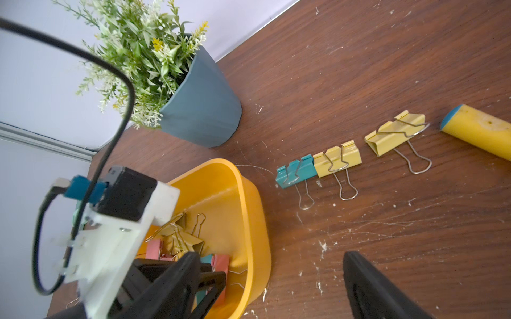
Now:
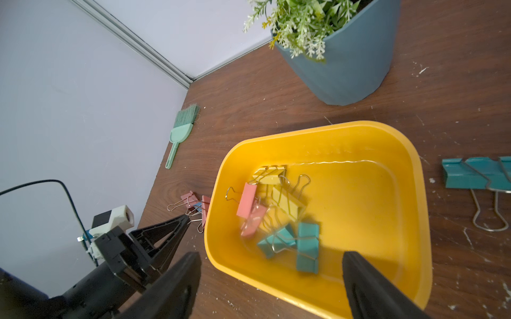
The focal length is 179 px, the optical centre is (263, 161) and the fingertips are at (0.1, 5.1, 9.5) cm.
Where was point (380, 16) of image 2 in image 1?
[200, 84]
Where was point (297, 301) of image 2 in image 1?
out of view
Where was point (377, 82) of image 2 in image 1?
[234, 124]
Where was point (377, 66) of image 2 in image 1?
[224, 114]
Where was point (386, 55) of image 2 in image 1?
[228, 105]
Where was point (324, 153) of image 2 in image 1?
[202, 192]
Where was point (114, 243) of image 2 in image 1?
out of view
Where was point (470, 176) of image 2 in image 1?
[289, 175]
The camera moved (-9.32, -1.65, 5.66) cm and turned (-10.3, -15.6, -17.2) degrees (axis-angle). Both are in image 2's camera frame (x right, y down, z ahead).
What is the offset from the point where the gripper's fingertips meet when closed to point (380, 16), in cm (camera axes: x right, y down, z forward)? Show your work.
Match in image 1: (200, 84)
Lens distortion: small
Corrected for the turn = (200, 84) rotated by (10.3, 15.6, 17.2) degrees = (278, 37)
Parallax in x = 278 − 380 = -102 px
Pixels from centre = 278 − 263 = 15 px
Depth = (focal length × move right − pixels from centre × move ahead) ÷ parallax = (179 × (-9.32) − 15 × 5.66) ÷ (-102) = (-1668.28 − 84.9) ÷ (-102) = -1753.18 ÷ (-102) = 17.2 cm
Right of the camera ≈ 11.1 cm
Down from the camera ≈ -13.1 cm
Offset = (right, down, depth) − fingertips = (11.1, -13.1, 17.2) − (0.1, 5.1, 9.5) = (11.0, -18.2, 7.7) cm
Between the fingers? no
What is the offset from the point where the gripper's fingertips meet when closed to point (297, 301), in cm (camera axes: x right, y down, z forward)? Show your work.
Match in image 1: out of view, so can't triangulate
Depth ≈ 15.5 cm
Right of the camera ≈ 2.9 cm
Down from the camera ≈ 11.4 cm
Offset = (right, down, depth) − fingertips = (2.9, 11.4, 15.5) − (0.1, 5.1, 9.5) = (2.8, 6.3, 6.0) cm
Between the fingers? no
